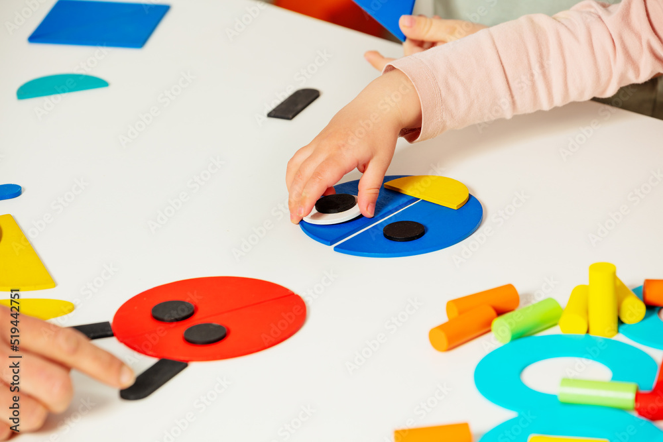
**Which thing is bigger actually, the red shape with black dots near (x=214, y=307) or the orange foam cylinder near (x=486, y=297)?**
the red shape with black dots

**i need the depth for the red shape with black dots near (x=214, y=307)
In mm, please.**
around 603 millimeters

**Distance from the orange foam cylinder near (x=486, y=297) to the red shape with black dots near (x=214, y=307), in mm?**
around 164 millimeters

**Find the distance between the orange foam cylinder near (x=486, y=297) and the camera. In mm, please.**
around 593 millimeters

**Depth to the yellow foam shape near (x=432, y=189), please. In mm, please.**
around 735 millimeters

